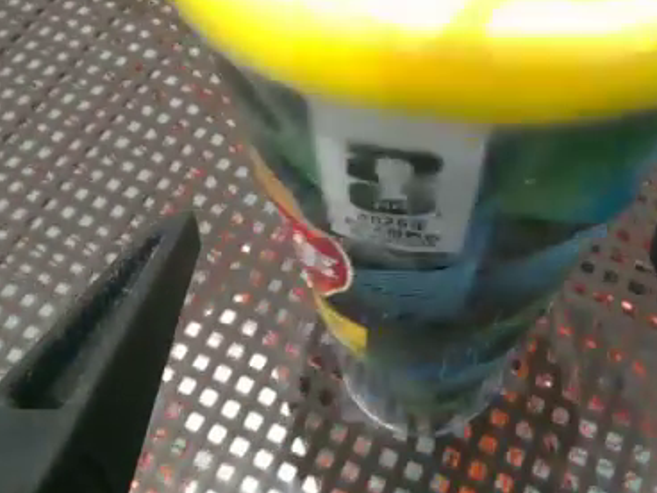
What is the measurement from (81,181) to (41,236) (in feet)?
0.105

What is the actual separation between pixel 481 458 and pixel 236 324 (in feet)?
0.387

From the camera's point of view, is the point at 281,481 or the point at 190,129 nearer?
the point at 281,481

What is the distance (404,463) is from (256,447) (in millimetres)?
61

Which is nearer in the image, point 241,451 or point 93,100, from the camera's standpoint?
point 241,451

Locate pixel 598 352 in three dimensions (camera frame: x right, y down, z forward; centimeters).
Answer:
(11.3, 4.4, 23.7)

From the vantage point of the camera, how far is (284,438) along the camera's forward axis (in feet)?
0.797

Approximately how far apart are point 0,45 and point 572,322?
324mm

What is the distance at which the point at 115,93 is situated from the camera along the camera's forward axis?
1.039 feet

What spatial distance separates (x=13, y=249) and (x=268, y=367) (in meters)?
0.136

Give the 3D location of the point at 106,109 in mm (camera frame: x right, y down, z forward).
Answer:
(-112, -69, 313)

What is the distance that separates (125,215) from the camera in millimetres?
286

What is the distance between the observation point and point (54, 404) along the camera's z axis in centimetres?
8.8

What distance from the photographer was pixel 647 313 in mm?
240

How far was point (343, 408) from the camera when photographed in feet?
0.797

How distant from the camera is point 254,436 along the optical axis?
9.64 inches

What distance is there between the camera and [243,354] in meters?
0.258

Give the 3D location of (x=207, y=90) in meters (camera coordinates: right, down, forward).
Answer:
(-0.060, -0.079, 0.308)

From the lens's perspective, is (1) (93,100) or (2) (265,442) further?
(1) (93,100)

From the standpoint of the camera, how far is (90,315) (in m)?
0.099
